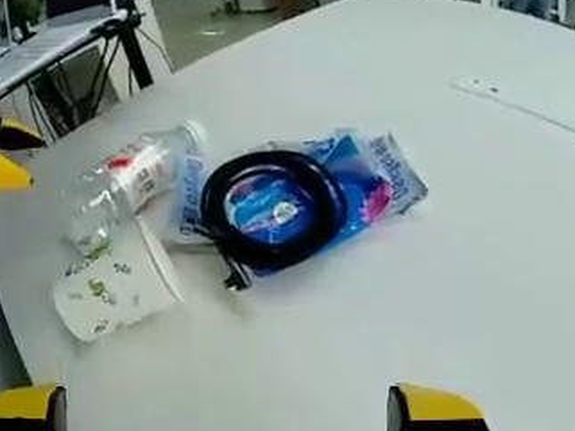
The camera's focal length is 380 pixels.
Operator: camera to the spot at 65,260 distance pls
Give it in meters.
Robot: Roughly 0.311 meters.
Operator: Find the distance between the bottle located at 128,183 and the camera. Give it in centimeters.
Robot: Roughly 31.8 centimeters.
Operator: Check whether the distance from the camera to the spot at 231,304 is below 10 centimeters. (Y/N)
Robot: N.
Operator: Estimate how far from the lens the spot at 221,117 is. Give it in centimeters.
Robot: Roughly 46.9 centimeters.
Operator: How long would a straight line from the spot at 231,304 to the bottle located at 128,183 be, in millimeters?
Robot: Roughly 152 millimeters.
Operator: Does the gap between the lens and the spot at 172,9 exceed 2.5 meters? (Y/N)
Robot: Y.
